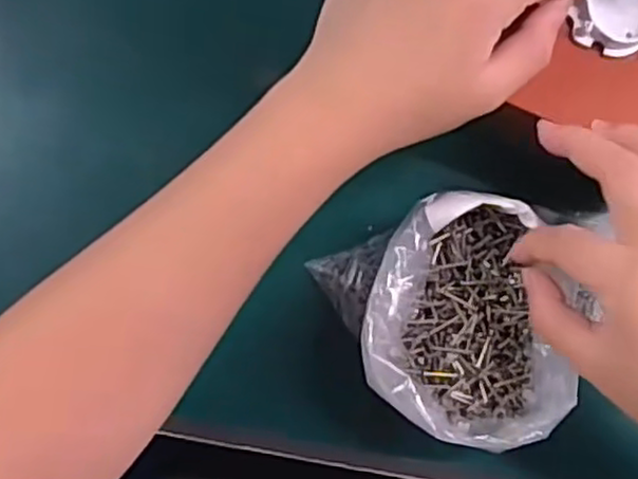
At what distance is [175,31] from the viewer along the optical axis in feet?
1.330

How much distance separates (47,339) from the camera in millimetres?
298

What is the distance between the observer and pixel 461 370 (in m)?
0.336

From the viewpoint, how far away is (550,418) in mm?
320

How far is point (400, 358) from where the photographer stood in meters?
0.332

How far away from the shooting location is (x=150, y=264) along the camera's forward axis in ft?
1.002

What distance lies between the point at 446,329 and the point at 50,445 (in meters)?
0.169

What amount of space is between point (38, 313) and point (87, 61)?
0.158 metres

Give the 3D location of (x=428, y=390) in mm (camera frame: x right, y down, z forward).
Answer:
(50, 69, 328)

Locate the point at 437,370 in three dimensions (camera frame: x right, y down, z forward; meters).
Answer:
(0.056, 0.061, 0.338)

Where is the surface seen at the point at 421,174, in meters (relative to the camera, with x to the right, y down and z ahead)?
(0.056, -0.032, 0.394)

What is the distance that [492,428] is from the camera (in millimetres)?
332

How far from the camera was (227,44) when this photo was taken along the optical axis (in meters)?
0.400

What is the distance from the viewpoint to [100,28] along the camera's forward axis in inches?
16.24
